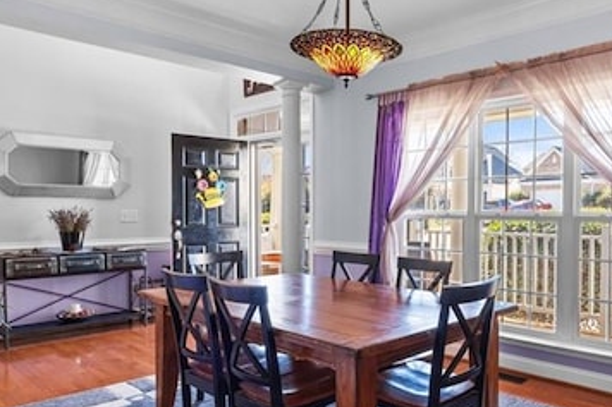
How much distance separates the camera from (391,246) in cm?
432

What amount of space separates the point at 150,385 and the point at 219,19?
2673 mm

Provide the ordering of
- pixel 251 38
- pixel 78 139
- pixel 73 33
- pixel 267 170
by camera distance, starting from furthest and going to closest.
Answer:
pixel 267 170
pixel 78 139
pixel 251 38
pixel 73 33

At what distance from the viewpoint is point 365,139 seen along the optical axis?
468cm

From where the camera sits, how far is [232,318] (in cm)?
229

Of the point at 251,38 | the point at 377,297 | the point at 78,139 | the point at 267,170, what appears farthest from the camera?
the point at 267,170

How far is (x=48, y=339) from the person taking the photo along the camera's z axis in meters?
5.19

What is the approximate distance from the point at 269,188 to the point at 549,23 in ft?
16.5

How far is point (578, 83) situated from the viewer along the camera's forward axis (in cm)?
320

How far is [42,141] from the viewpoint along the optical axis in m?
5.42

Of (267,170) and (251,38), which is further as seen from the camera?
(267,170)

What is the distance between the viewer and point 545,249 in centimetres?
358

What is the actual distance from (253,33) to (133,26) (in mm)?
912

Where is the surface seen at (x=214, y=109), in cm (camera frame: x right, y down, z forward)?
(-106, -111, 671)

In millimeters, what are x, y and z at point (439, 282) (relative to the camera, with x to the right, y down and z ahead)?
(825, 489, 3146)

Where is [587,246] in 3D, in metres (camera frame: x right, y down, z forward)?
(1.91, 0.29, 3.35)

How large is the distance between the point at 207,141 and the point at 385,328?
469 cm

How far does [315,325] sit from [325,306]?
405 mm

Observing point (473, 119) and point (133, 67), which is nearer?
point (473, 119)

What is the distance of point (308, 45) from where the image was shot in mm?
2625

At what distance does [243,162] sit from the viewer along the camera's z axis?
6698 mm

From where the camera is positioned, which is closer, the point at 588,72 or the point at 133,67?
the point at 588,72

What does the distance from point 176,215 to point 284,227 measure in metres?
1.71
